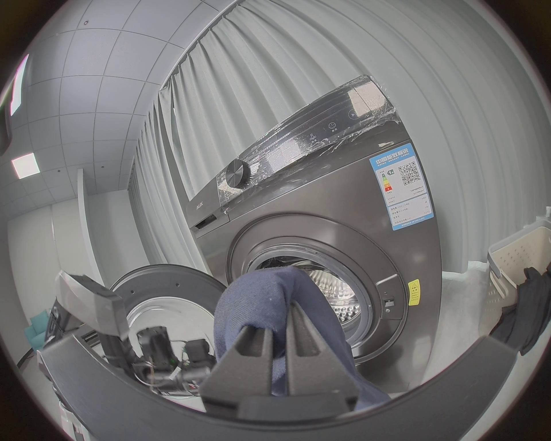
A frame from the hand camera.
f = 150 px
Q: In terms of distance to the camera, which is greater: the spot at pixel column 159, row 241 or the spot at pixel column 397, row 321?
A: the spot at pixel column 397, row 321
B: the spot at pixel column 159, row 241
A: B
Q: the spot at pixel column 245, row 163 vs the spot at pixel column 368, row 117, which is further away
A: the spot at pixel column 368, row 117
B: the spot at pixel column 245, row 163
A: B
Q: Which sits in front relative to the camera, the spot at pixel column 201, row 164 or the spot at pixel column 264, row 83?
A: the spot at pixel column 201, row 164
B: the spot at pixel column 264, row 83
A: B
